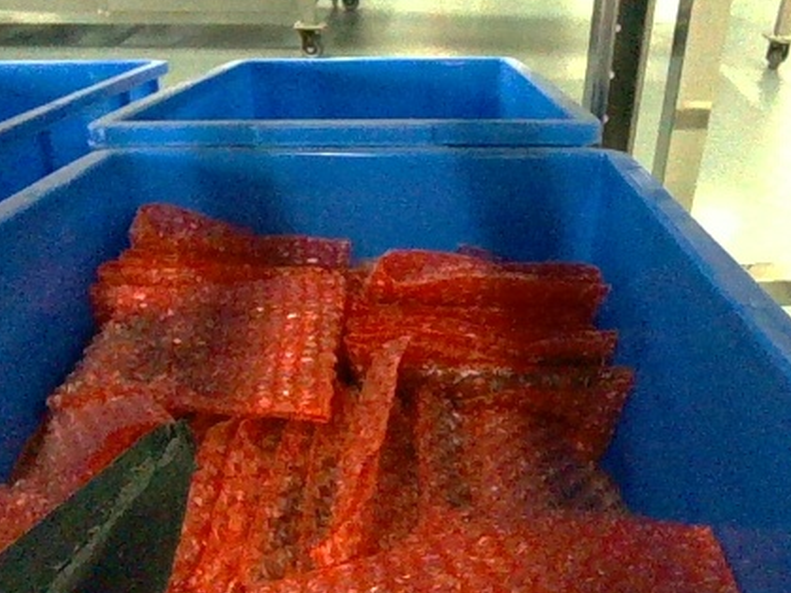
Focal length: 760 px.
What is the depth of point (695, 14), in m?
0.724
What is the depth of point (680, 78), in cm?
75.1
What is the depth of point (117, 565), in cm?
7.9
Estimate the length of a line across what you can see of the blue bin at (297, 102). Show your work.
Real size ≈ 35.1 cm
Opposite edges: (136, 102), (574, 102)
Size in the image = 574 − 136 = 438 px
